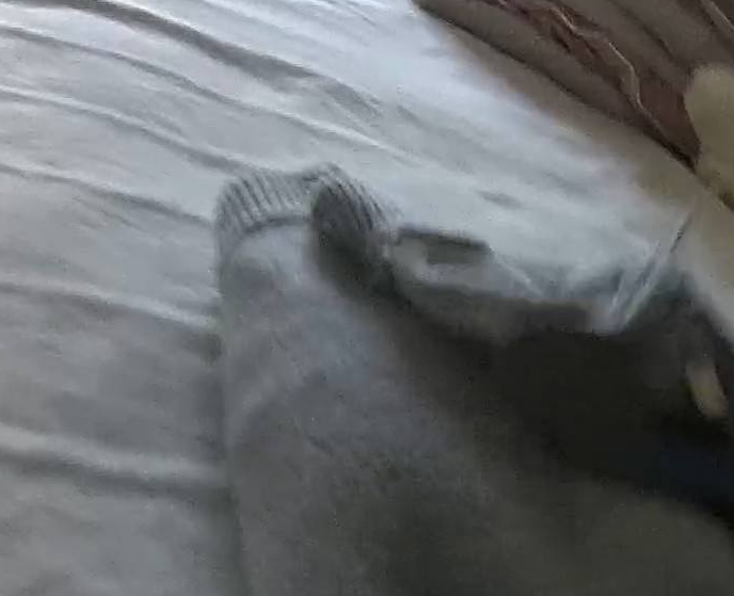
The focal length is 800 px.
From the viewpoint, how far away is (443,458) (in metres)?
0.152

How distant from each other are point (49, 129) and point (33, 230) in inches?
2.60

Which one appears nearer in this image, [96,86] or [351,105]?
[96,86]

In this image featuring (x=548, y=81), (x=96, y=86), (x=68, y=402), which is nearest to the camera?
(x=68, y=402)

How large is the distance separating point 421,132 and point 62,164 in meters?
0.234

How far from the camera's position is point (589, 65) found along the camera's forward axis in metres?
0.756

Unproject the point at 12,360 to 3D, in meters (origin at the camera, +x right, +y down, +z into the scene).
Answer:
(-0.086, 0.011, 0.179)

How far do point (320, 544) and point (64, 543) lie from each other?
0.053 metres

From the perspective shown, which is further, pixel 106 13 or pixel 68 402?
pixel 106 13

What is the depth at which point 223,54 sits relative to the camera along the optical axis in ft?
1.299

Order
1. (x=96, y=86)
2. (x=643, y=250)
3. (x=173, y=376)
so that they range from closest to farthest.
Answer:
(x=173, y=376) → (x=96, y=86) → (x=643, y=250)

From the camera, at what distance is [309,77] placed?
426 millimetres

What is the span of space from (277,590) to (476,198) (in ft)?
0.953

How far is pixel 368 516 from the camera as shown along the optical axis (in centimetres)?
14.6

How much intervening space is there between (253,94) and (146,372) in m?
0.212

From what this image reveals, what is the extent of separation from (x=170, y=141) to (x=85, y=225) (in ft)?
0.270

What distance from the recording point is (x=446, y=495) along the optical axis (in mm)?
148

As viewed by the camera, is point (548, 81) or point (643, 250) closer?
point (643, 250)

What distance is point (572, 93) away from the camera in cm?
76.7

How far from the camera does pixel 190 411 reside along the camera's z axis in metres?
0.194

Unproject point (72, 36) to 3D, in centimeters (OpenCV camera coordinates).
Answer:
(-13.8, -12.2, 33.5)

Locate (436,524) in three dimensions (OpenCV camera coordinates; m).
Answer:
(0.013, 0.042, 0.145)

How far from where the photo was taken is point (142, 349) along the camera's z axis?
0.665ft
